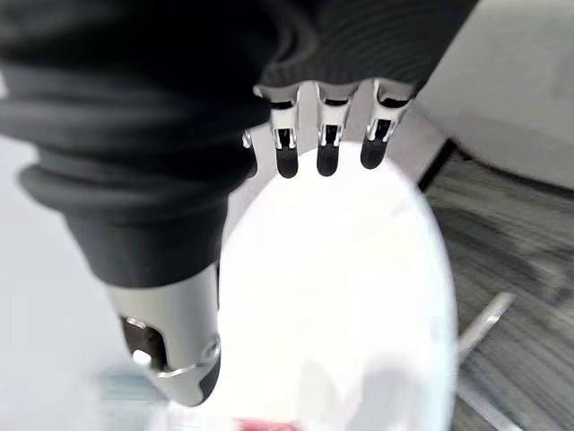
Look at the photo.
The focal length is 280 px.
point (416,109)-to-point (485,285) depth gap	3.7 in
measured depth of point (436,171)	36.7 in
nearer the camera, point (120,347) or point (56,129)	point (56,129)
